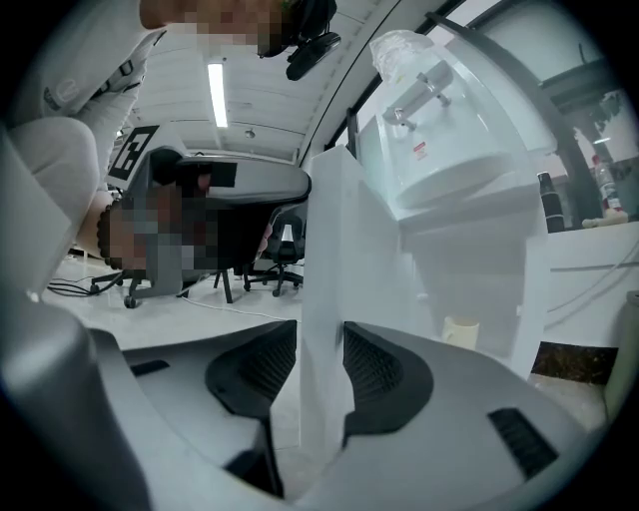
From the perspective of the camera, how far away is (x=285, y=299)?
1.13 metres

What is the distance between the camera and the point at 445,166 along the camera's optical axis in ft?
0.58

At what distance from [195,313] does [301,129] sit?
10.770ft

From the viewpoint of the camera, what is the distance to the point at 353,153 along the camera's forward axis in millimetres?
1639

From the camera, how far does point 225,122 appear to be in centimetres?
178.6

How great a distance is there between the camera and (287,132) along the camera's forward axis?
2.53 m

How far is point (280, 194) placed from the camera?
0.10 meters

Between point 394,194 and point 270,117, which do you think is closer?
point 394,194

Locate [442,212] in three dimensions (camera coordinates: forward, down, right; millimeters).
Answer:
(223, -68, 221)

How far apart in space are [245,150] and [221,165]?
405.4 cm

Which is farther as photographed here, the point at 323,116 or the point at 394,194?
the point at 323,116

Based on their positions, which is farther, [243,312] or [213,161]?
[243,312]

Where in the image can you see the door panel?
(334, 251)

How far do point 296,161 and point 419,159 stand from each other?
11.453 feet

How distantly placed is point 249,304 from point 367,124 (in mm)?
2218

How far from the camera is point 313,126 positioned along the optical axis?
228.3cm

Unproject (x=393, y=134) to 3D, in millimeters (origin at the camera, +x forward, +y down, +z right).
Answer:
(337, -326, 207)

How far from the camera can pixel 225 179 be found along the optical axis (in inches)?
3.39
